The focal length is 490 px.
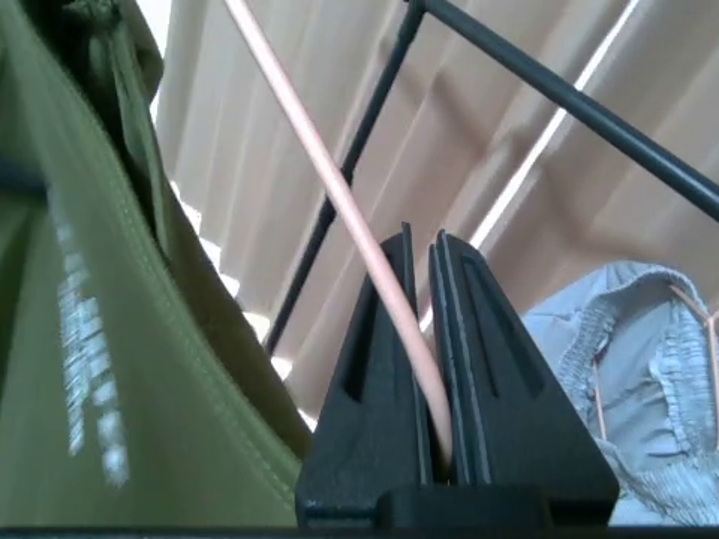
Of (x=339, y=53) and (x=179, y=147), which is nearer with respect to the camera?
(x=339, y=53)

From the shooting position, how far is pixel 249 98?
3.773ft

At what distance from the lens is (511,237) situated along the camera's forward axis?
2.362ft

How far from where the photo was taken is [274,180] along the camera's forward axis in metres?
1.121

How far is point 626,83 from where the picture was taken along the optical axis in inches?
21.43

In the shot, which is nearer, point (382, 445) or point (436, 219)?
point (382, 445)

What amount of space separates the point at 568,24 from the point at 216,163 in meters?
1.041

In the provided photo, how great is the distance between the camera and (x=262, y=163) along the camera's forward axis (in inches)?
47.14

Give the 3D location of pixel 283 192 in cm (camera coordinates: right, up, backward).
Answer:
(-17.3, 17.8, -113.1)

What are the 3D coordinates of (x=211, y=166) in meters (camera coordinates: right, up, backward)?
(-0.419, 0.294, -1.408)

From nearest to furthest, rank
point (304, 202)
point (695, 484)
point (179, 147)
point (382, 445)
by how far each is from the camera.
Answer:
point (382, 445) → point (695, 484) → point (304, 202) → point (179, 147)

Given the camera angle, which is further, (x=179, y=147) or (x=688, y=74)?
(x=179, y=147)

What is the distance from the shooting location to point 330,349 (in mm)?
1196

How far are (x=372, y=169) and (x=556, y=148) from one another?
0.371 metres

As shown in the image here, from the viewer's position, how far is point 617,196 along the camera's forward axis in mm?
590

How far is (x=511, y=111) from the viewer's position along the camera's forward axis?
2.084 ft

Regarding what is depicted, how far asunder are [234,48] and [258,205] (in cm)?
37.1

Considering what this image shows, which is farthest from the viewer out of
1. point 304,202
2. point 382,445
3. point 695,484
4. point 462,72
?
point 304,202

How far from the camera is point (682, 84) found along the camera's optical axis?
1.634ft

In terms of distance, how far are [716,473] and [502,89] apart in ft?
1.615

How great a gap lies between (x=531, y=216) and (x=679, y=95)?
23.9 cm

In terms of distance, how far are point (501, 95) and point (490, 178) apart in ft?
0.418

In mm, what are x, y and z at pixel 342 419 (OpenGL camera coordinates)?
(-3, -25, -82)
